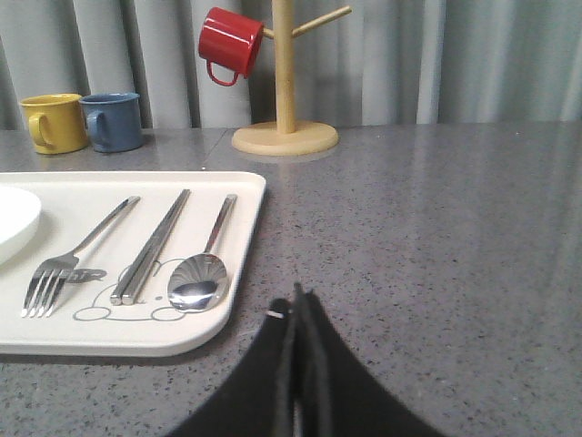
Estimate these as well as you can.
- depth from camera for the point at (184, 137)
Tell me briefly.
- 26.2 inches.
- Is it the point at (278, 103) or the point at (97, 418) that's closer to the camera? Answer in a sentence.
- It's the point at (97, 418).
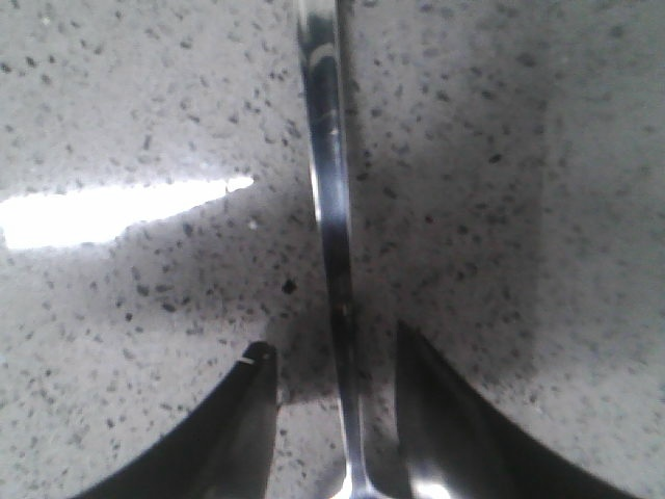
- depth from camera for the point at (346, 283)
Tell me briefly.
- 4.8 inches.
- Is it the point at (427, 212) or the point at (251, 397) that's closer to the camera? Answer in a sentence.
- It's the point at (251, 397).
